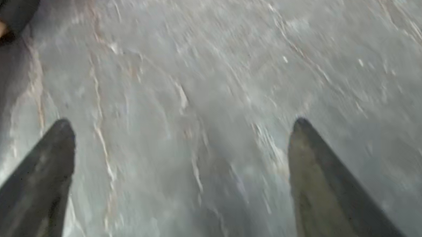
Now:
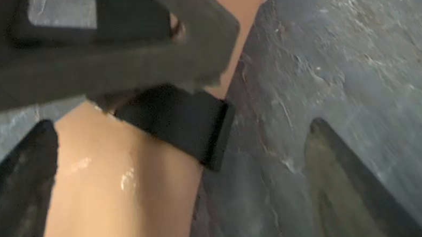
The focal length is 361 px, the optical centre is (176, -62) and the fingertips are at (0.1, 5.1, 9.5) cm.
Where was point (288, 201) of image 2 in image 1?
[109, 73]
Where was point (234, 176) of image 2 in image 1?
[67, 58]
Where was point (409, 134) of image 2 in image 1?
[205, 23]
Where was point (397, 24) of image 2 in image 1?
out of view
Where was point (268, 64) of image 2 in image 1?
out of view
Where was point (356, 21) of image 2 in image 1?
out of view
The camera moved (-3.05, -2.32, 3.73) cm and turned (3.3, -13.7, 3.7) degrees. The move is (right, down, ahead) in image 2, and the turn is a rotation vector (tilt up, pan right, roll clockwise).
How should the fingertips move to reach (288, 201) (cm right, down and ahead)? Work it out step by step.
Match in image 1: (109, 73)
Lens distortion: small
With the camera's turn undone = (109, 73) rotated by (-3.3, 13.7, -3.7) degrees = (205, 97)
Disparity in y = 97 - 201 = -104 px
Pixels from centre = 97 - (-62) = 159 px
Depth = (focal length * move down - pixels from centre * move ahead) / disparity = (361 * (-2.32) - 159 * 3.73) / (-104) = (-837.52 - 593.07) / (-104) = -1430.59 / (-104) = 13.8 cm
Right of the camera ≈ 4.3 cm
Down from the camera ≈ 9.4 cm
From the fingertips = (right, down, depth) - fingertips = (4.3, 9.4, 13.8) - (0.1, 5.1, 9.5) = (4.2, 4.3, 4.3) cm
If I closed now, would that point be between the fingertips? no
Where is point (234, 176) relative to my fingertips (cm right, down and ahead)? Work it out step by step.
Match in image 1: (67, 58)
Lens distortion: small
With the camera's turn undone = (67, 58) rotated by (-3.3, 13.7, -3.7) degrees = (163, 80)
Disparity in y = 80 - 176 = -96 px
Pixels from centre = 80 - (-62) = 142 px
Depth = (focal length * move down - pixels from centre * move ahead) / disparity = (361 * (-2.32) - 142 * 3.73) / (-96) = (-837.52 - 529.66) / (-96) = -1367.18 / (-96) = 14.2 cm
Right of the camera ≈ 2.3 cm
Down from the camera ≈ 8.7 cm
From the fingertips = (right, down, depth) - fingertips = (2.3, 8.7, 14.2) - (0.1, 5.1, 9.5) = (2.2, 3.6, 4.7) cm
If I closed now, would that point be between the fingertips? no
